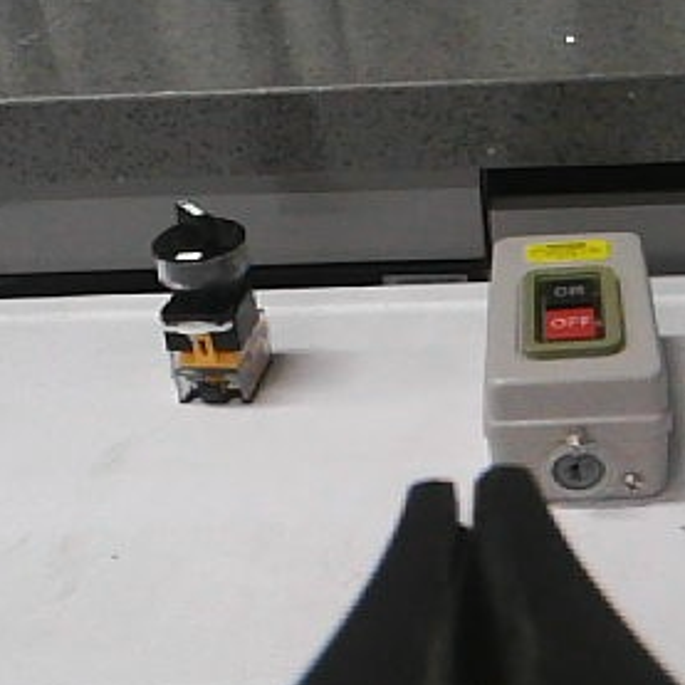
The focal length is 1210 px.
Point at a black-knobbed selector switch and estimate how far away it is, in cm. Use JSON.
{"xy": [211, 312], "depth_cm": 44.7}
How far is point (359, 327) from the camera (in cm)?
51.0
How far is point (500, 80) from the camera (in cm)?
49.0
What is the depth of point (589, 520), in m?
0.390
